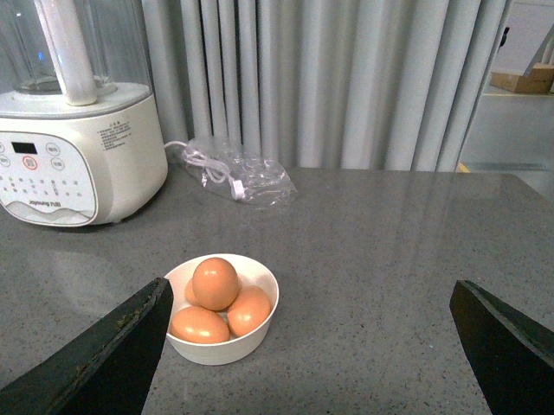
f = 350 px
Looking at this photo, what's the depth of the spot at (62,159)? Give it in centimetres.
I'd estimate 41.3 cm.
Which is closer to where the photo was taken from, the bowl at (217,350) or the spot at (194,144)?
The bowl at (217,350) is nearer the lens.
Can you tell me whether the spot at (224,360) or the spot at (3,158) is closer to the camera?
That's the spot at (224,360).
How far does the spot at (194,144) sit from the spot at (3,158)? Give it in centimetres.
~31.1 cm
How far does the spot at (465,129) lie from the point of view of this shot? Give it in centimetres.
I'd say 63.9 cm.
How far from the camera would you say the spot at (56,307) is? Give it in centimetres.
Maybe 37.1 cm.
what is distance of the spot at (94,381) to the camera
Give it in centimetres.
It's about 6.6 cm away.
what is distance between the spot at (94,381) and the bowl at (217,350)
Give it in centimetres.
Straight line: 23.6 cm.
